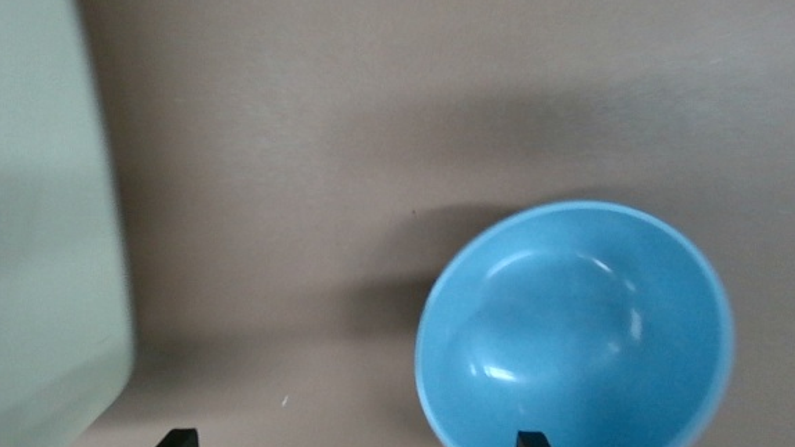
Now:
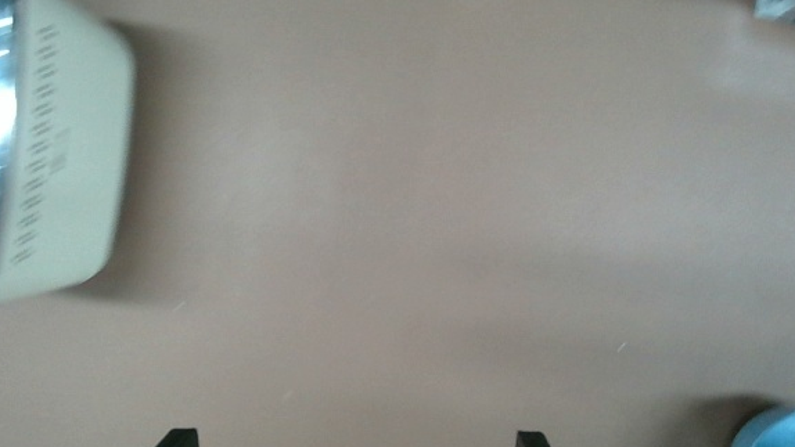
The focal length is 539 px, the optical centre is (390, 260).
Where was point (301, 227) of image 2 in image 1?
[483, 207]
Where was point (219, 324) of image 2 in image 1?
[367, 414]
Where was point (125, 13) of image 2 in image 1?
out of view
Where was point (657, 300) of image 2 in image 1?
out of view
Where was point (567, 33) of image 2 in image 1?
out of view
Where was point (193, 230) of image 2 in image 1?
[278, 260]
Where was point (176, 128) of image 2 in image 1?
[194, 67]
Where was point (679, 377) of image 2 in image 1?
out of view
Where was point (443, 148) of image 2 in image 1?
out of view
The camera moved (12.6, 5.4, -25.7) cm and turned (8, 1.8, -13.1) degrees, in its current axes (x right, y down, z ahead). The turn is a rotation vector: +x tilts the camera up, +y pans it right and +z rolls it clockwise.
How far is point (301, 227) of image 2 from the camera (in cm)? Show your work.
Match in image 1: (483, 207)
Lens distortion: small
Without the rotation = (483, 207) rotated by (-8, -1.8, 13.1) degrees = (467, 302)
Disparity in x = 467 - 301 = 166 px
Pixels from centre = 467 - 390 = 77 px
Depth = (focal length * move right - pixels from centre * move ahead) / disparity = (539 * 12.6 - 77 * (-25.7)) / 166 = (6791.4 - (-1978.9)) / 166 = 8770.3 / 166 = 52.8 cm
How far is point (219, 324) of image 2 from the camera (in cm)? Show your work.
Match in image 1: (367, 414)
Lens distortion: small
Without the rotation = (367, 414) rotated by (-8, -1.8, 13.1) degrees = (303, 487)
Disparity in y = 487 - 324 = 163 px
Pixels from centre = 487 - 260 = 227 px
Depth = (focal length * move down - pixels from centre * move ahead) / disparity = (539 * 5.4 - 227 * (-25.7)) / 163 = (2910.6 - (-5833.9)) / 163 = 8744.5 / 163 = 53.6 cm
